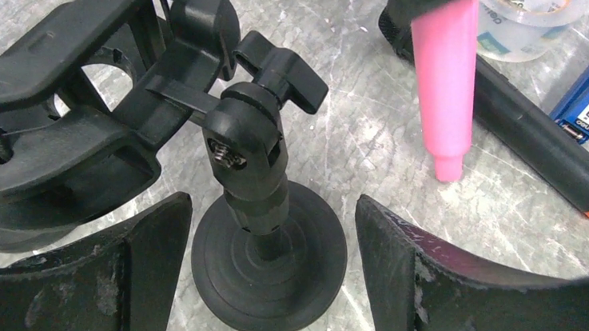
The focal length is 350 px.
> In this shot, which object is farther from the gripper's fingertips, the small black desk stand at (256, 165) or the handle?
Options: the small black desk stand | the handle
the handle
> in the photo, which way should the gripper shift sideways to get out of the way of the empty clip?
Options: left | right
right
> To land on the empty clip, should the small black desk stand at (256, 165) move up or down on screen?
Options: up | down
up
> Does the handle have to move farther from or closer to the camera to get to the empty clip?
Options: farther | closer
closer
